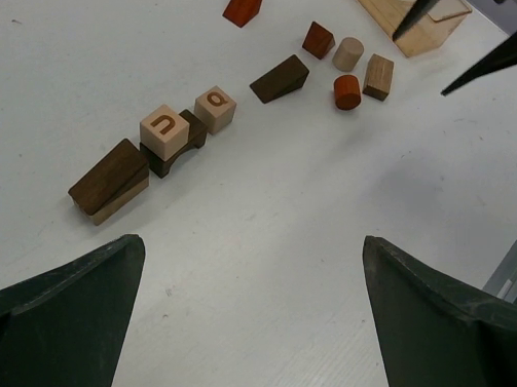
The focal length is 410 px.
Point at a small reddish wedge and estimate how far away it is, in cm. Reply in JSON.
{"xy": [317, 39], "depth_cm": 48.8}
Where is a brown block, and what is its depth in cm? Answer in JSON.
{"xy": [378, 75], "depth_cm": 49.6}
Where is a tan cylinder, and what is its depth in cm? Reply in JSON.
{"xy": [347, 52], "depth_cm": 48.5}
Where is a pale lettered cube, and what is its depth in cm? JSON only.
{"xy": [162, 129], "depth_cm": 33.6}
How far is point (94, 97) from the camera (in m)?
0.402
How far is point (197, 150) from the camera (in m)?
0.404
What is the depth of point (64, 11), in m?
0.440
